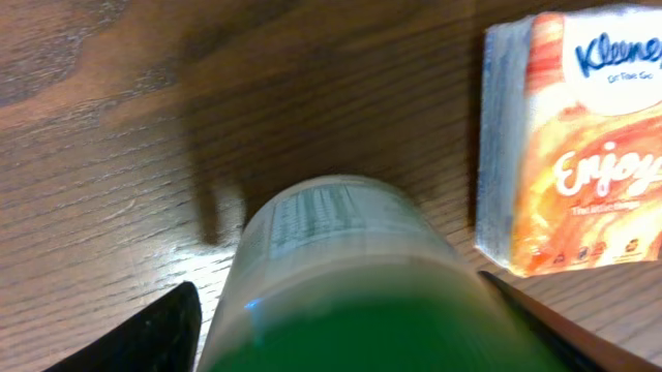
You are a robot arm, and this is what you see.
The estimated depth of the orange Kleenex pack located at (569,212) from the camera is 3.7 inches.
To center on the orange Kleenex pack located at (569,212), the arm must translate right.
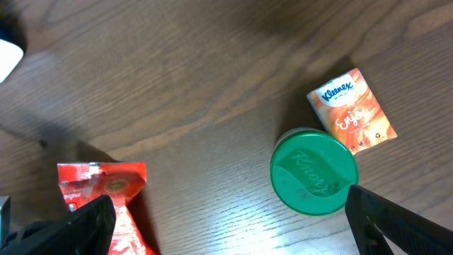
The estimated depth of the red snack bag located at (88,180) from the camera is 12.2 inches.
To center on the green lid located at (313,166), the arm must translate right.
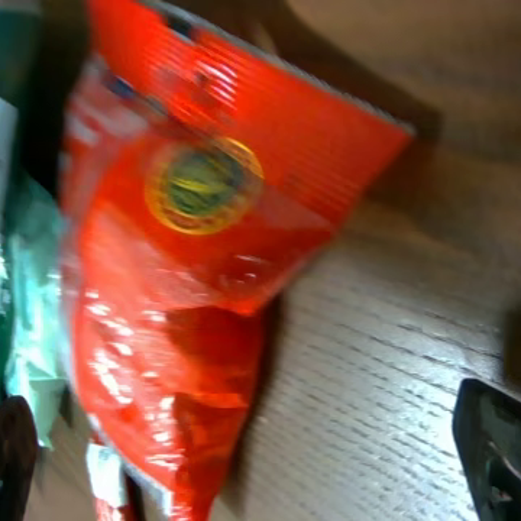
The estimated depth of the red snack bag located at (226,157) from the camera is 4.6 inches.
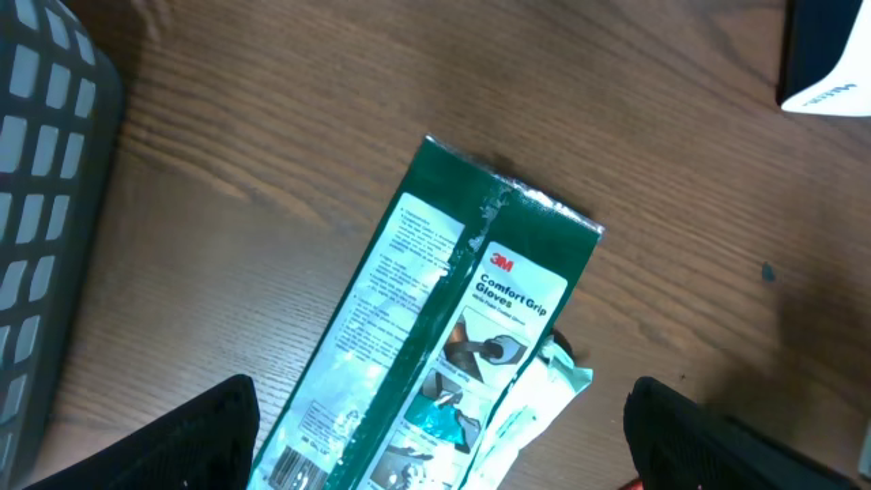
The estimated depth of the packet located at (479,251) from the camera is 11.8 inches.
